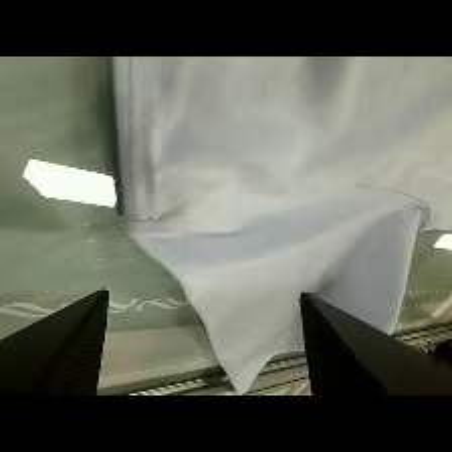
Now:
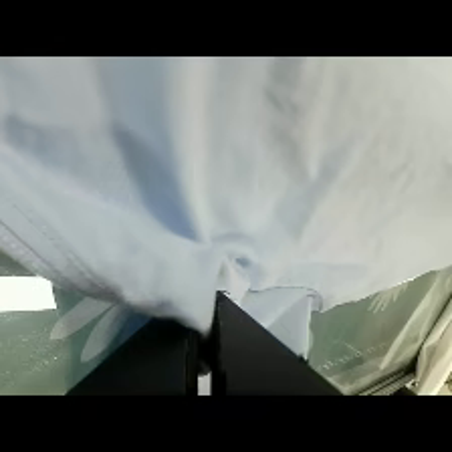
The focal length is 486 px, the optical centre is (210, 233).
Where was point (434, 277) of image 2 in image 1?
out of view
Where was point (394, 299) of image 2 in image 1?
out of view
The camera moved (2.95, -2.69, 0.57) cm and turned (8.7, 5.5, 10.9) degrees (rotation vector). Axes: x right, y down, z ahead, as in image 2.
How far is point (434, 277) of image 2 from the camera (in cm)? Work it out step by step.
In image 1: out of view, so can't triangulate
Depth ~ 55.8 cm
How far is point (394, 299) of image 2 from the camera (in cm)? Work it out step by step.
In image 1: out of view, so can't triangulate
Depth ~ 48.9 cm
